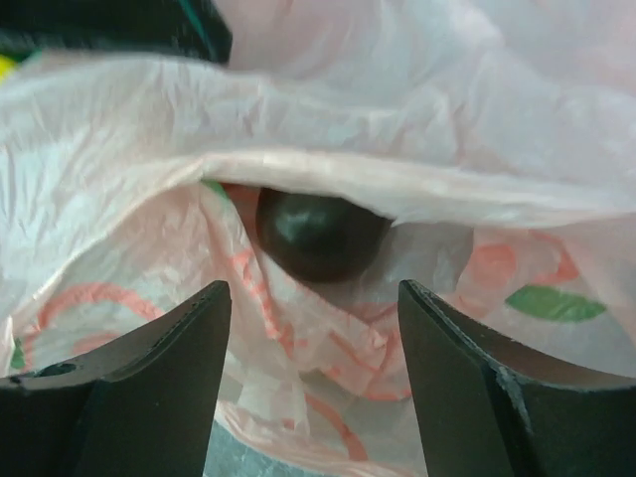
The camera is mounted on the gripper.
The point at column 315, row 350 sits 7.2 inches from the camera.
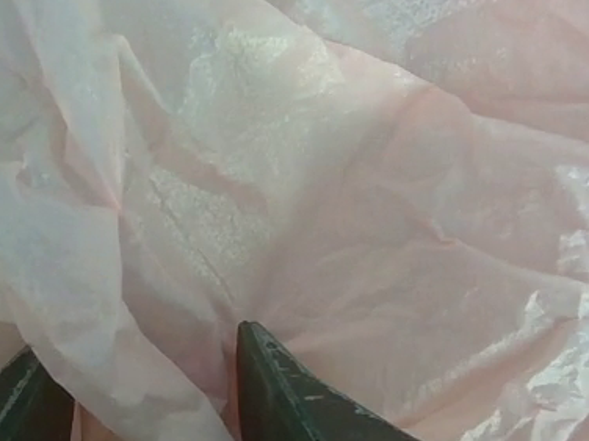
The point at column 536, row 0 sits 6.9 inches from the camera.
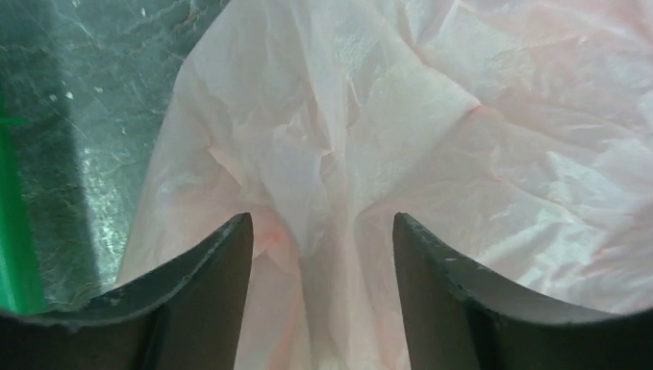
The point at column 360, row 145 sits 6.4 inches from the camera.
